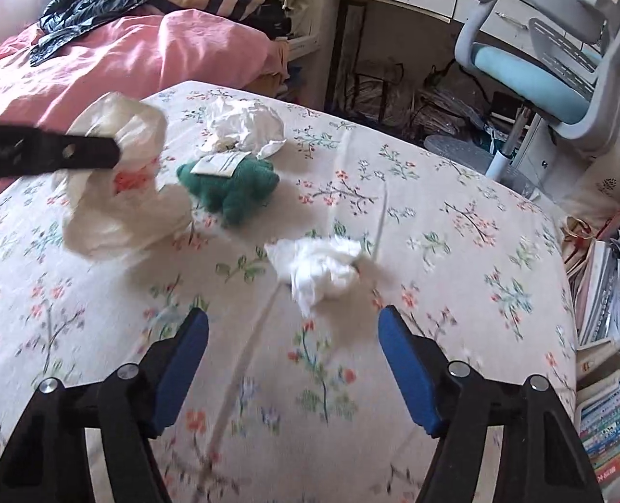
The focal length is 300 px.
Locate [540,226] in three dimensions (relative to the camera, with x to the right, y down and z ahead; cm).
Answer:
(22.5, -2.1, 22.3)

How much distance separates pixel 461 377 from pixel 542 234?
0.233 meters

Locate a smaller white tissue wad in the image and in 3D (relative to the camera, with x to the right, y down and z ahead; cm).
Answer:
(322, 271), at (0.6, 1.0, 14.6)

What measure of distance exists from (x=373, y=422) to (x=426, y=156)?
0.792ft

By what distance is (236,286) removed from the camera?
156mm

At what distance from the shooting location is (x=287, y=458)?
0.104m

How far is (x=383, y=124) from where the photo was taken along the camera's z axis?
1.204 m

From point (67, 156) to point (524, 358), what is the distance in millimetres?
265

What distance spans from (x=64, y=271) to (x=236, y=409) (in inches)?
5.38

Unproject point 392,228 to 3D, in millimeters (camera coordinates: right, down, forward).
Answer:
(57, -15, 198)

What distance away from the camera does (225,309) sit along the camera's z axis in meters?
0.146

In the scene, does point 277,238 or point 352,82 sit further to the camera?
point 352,82

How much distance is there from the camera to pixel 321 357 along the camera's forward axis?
137 mm

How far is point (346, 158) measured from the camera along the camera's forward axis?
245 mm

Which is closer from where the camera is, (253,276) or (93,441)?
(93,441)

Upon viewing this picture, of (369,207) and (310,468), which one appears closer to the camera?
(310,468)

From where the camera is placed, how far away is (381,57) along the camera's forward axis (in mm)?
1238

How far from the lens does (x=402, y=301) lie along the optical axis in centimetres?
16.2
